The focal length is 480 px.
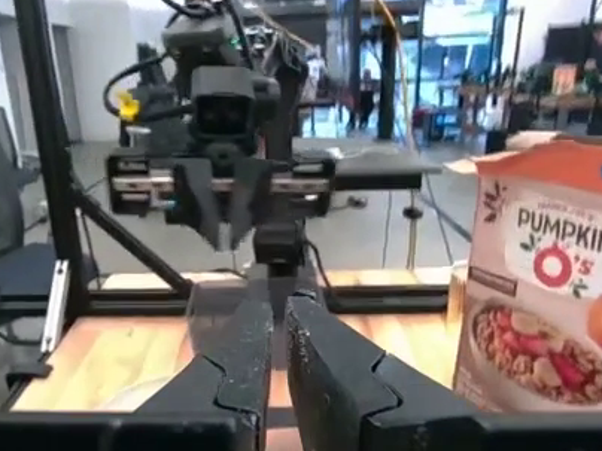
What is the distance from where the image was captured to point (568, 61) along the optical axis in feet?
15.66

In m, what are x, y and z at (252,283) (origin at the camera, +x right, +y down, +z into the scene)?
(-0.080, 0.093, 0.773)

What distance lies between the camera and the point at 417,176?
4.292ft

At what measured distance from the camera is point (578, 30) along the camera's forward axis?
473.4 centimetres

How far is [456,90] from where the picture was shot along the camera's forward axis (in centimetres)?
525.6

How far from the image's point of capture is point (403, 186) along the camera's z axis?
1311 millimetres

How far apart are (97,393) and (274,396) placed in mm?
235

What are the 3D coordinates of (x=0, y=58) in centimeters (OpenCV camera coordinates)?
(-311.7, -174.4, 464.0)

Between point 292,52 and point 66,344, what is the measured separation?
56.5 cm

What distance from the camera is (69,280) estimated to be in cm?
77.6

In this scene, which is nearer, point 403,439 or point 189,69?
point 403,439

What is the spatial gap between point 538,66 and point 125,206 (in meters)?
5.32

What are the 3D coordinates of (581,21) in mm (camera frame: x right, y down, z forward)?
(2510, -1846, 4740)

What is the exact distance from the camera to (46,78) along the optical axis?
67.5 centimetres

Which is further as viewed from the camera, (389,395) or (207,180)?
(207,180)

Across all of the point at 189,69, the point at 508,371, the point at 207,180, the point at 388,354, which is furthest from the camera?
the point at 508,371

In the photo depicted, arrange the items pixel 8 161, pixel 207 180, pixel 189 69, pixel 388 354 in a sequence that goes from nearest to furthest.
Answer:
pixel 388 354
pixel 207 180
pixel 189 69
pixel 8 161

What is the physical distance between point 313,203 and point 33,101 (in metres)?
0.51

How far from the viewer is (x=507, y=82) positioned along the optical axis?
5034 mm

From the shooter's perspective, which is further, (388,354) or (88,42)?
(88,42)

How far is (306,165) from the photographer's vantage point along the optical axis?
1.318ft

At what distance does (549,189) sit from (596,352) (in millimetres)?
152
